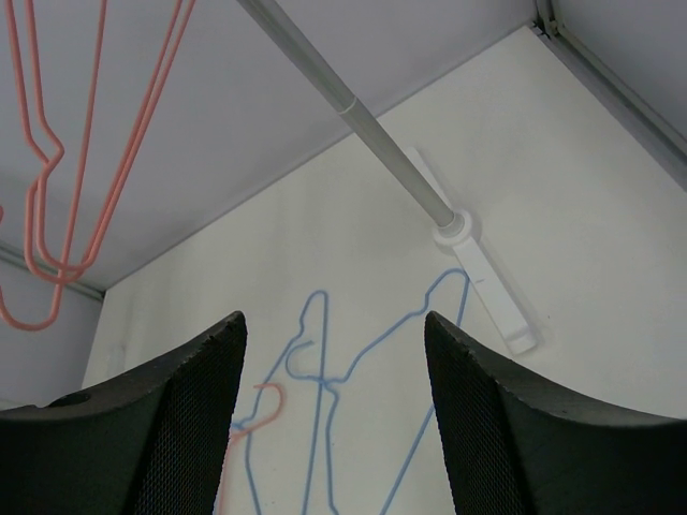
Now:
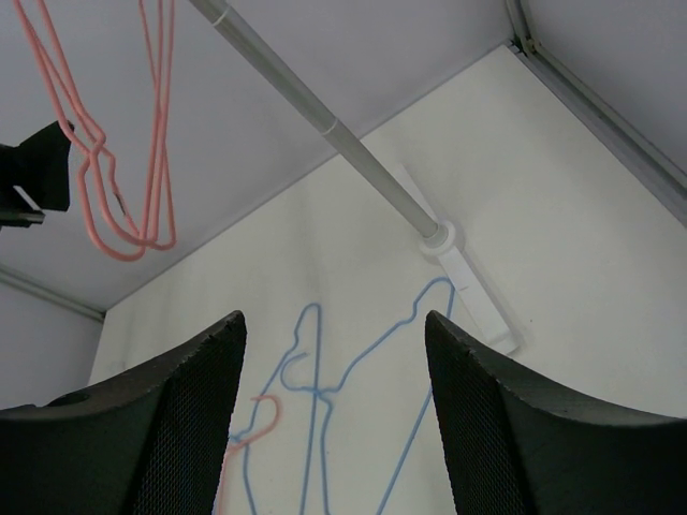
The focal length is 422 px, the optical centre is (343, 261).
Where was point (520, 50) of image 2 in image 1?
[542, 32]
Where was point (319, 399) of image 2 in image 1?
[325, 389]
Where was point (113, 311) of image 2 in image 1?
[112, 291]
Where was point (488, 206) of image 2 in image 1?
[507, 195]
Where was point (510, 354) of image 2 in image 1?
[522, 353]
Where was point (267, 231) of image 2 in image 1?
[273, 214]
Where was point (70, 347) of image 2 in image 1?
[69, 326]
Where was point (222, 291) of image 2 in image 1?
[225, 274]
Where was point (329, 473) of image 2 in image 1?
[334, 465]
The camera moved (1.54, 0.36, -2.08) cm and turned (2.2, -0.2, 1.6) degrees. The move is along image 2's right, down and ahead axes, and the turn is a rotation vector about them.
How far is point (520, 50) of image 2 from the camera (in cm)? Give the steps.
Match in image 1: (542, 32)
Lens distortion: small
Without the rotation = (542, 32) rotated by (-2.2, 0.2, -1.6) degrees = (534, 47)
Disparity in x = 534 - 520 = 14 px
Pixels from centre = 534 - 343 = 191 px
Depth = (focal length · move right - pixels from centre · move ahead) / disparity = (422 · 1.54 - 191 · (-2.08)) / 14 = (649.88 - (-397.28)) / 14 = 1047.16 / 14 = 74.8 cm
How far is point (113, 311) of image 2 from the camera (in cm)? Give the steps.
Match in image 1: (112, 291)
Lens distortion: small
Without the rotation = (112, 291) rotated by (-2.2, 0.2, -1.6) degrees = (114, 314)
Disparity in y = 314 - 311 = 3 px, too small to triangulate
Depth ≈ 108.1 cm
